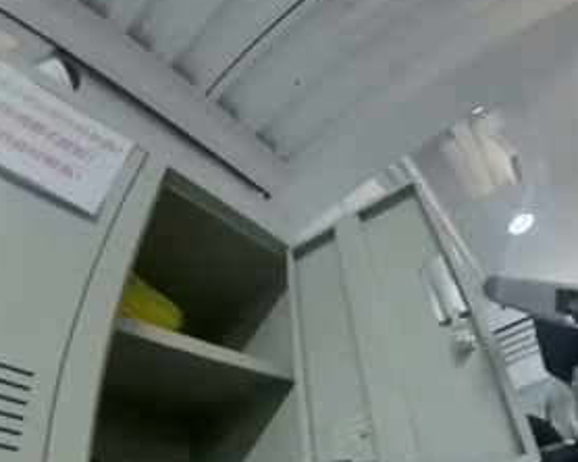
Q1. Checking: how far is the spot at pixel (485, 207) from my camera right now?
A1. 4.50 m

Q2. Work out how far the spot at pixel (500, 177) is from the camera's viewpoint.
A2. 4.14 m

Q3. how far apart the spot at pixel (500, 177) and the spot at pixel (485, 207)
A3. 0.55 m

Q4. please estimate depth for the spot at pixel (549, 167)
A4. 3.76 m

